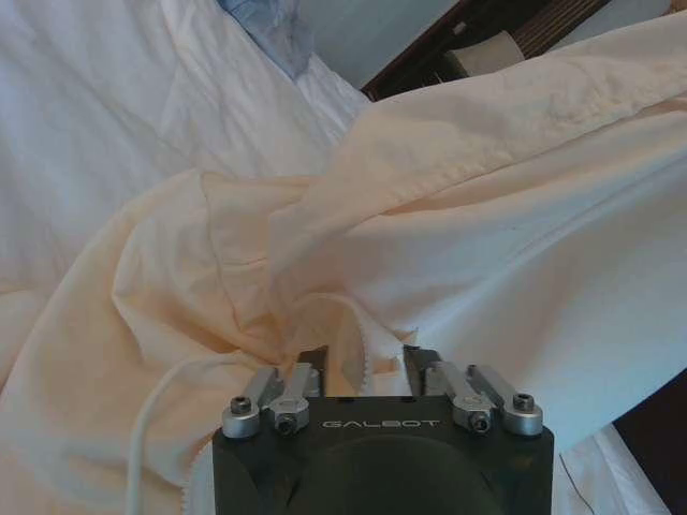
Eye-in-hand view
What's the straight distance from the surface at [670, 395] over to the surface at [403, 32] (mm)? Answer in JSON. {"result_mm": 3141}
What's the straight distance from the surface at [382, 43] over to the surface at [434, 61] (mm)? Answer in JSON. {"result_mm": 450}
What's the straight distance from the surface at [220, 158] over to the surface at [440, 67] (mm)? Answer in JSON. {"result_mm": 3487}
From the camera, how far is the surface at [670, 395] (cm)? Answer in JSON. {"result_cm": 138.8}
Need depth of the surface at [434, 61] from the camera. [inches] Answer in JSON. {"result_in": 137.0}
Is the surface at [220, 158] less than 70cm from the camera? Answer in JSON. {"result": true}
